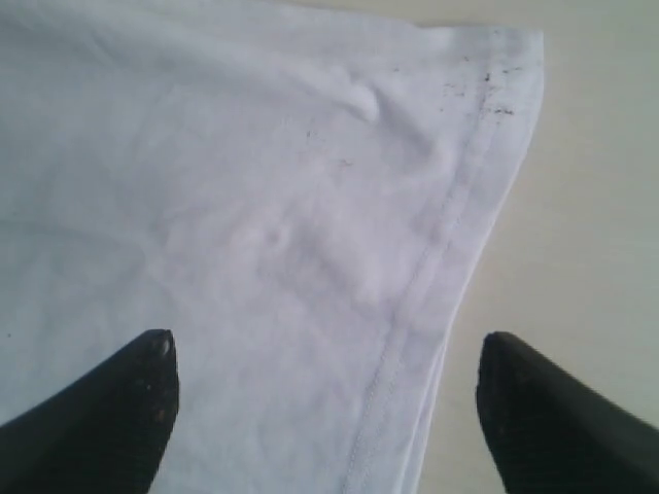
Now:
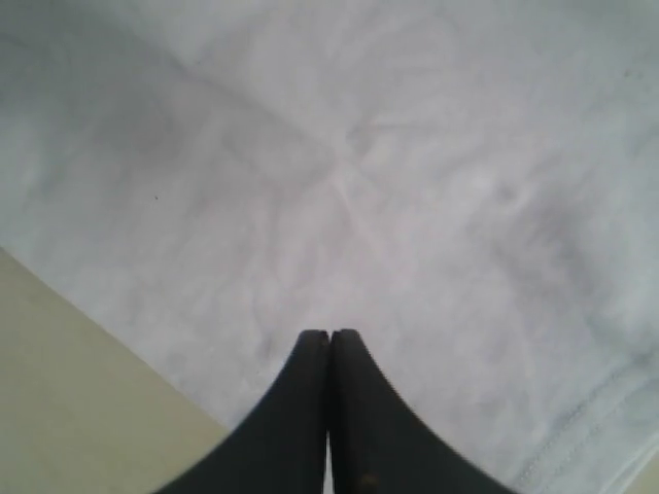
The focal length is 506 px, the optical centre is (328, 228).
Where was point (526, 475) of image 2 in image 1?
[357, 446]
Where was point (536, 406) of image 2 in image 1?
[347, 385]
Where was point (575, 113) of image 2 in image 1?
[292, 169]
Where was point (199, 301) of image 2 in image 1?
hidden
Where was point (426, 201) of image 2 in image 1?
[220, 260]
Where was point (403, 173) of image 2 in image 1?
[196, 245]
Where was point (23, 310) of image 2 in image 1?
out of view
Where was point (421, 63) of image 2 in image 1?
[182, 164]
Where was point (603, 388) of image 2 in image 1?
[384, 353]
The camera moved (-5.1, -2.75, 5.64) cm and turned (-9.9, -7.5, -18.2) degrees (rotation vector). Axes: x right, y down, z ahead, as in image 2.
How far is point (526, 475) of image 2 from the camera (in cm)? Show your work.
Match in image 1: (357, 446)
Lens distortion: small
Corrected for the turn = (357, 446) rotated by (9.9, 7.5, 18.2) degrees = (367, 359)
Disparity in x = 367 − 526 = -159 px
Pixels from centre = 367 − 328 = 39 px
Depth = (focal length × move right − pixels from centre × move ahead) / disparity = (506 × (-5.1) − 39 × 5.64) / (-159) = (-2580.6 − 219.96) / (-159) = -2800.56 / (-159) = 17.6 cm
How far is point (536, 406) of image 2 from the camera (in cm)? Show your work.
Match in image 1: (347, 385)
Lens distortion: small
Corrected for the turn = (347, 385) rotated by (9.9, 7.5, 18.2) degrees = (376, 304)
Disparity in x = 376 − 536 = -160 px
Pixels from centre = 376 − 328 = 48 px
Depth = (focal length × move right − pixels from centre × move ahead) / disparity = (506 × (-5.1) − 48 × 5.64) / (-160) = (-2580.6 − 270.72) / (-160) = -2851.32 / (-160) = 17.8 cm
